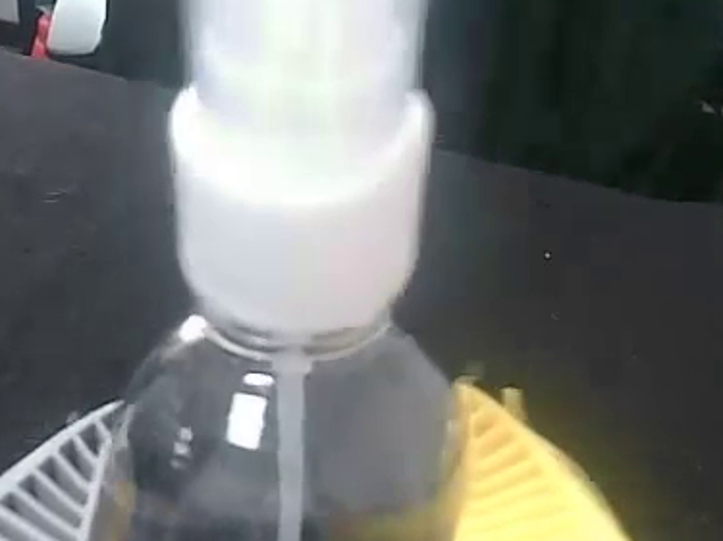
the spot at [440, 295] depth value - 294 mm
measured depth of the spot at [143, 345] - 245 mm
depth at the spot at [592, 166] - 558 mm
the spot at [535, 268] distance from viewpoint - 318 mm
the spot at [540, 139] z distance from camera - 551 mm
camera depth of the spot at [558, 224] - 347 mm
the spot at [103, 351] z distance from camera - 239 mm
